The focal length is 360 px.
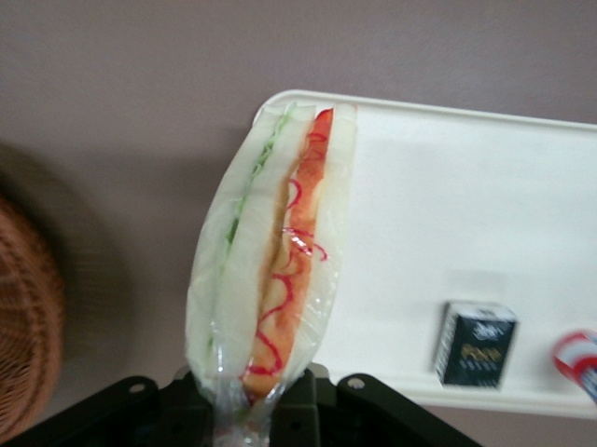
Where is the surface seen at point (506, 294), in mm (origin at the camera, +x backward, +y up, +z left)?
(-329, -61, -187)

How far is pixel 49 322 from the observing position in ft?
0.884

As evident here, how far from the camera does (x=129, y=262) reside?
317mm

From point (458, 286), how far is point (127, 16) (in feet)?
1.141

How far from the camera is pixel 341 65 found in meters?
0.276

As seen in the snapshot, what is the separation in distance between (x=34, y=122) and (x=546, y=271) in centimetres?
45.0

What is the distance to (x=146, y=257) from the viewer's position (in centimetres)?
31.6

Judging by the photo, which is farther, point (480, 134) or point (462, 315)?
point (462, 315)

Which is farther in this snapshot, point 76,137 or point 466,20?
point 76,137

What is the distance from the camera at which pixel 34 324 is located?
10.51 inches

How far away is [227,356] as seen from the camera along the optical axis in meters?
0.114

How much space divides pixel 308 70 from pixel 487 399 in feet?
1.152

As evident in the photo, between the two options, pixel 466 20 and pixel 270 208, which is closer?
pixel 270 208

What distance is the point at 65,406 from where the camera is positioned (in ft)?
1.167

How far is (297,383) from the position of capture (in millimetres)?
113

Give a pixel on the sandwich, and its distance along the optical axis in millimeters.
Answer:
[270, 251], 132 millimeters

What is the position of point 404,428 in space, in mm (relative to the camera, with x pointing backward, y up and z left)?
(-90, -51, -26)

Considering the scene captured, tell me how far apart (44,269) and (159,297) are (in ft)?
0.305
